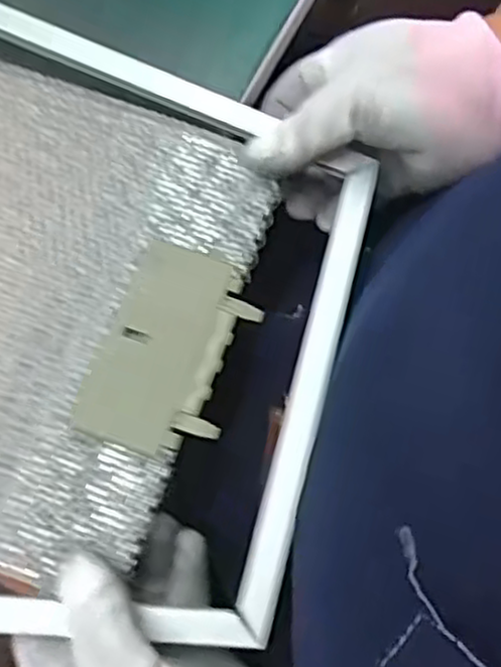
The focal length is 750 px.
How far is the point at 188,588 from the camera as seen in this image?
0.325 meters

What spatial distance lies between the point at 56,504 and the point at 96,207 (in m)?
0.128

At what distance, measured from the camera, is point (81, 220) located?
1.111ft

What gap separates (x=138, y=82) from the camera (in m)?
0.340

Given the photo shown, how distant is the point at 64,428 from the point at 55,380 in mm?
21

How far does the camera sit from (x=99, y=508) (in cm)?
30.7

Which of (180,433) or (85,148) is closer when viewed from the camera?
(180,433)

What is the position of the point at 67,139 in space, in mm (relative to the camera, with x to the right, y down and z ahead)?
(-84, -91, 346)

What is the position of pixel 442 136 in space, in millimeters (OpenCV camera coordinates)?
(81, -84, 306)

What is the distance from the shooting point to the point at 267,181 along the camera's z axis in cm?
33.7

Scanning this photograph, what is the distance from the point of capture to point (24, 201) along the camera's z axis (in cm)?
34.2

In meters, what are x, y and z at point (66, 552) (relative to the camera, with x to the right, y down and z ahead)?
(-0.070, 0.082, 0.303)

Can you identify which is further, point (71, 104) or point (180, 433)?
point (71, 104)

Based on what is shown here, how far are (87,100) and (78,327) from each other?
10.7 cm

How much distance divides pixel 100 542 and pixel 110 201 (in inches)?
5.71

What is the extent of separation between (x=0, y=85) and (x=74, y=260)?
0.094 meters

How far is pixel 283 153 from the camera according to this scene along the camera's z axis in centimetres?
32.2

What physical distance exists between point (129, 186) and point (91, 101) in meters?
0.045

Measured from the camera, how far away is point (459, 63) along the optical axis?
29.1 cm

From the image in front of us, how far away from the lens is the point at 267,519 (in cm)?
31.3
